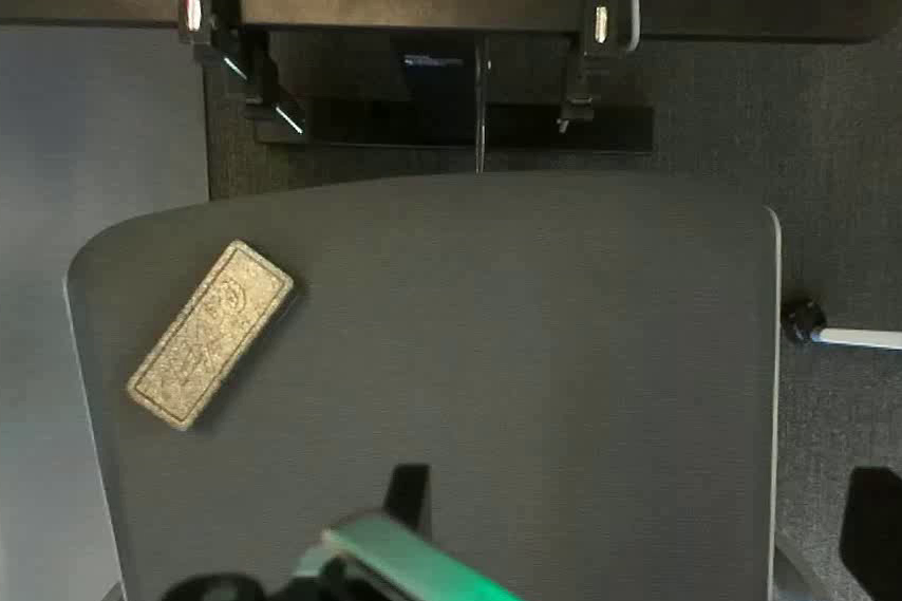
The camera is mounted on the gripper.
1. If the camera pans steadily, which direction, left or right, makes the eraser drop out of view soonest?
right
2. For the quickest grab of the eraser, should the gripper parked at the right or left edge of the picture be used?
left
